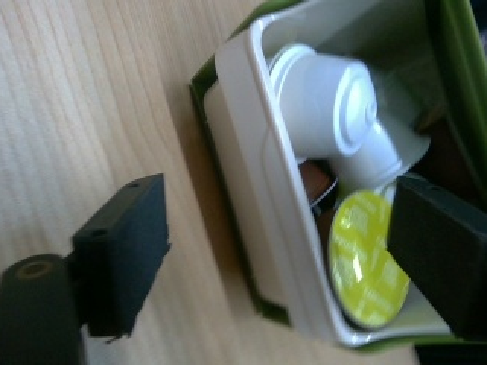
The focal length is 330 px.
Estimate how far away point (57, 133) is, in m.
0.116
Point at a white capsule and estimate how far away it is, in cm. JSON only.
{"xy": [326, 107], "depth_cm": 12.5}
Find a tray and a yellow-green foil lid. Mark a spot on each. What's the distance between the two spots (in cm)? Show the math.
Tray: pixel (247, 152), depth ~ 13.1 cm
Yellow-green foil lid: pixel (366, 259), depth ~ 12.9 cm
Gap in the image plane ~ 6.2 cm
Depth gap = 13.1 - 12.9 = 0.2 cm
Total distance = sqrt(gap in the image plane**2 + depth gap**2) = sqrt(6.2**2 + 0.2**2) = 6.2 cm
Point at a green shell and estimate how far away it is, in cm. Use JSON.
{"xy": [472, 114], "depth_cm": 12.7}
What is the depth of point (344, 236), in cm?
12.5
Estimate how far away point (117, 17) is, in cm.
15.2
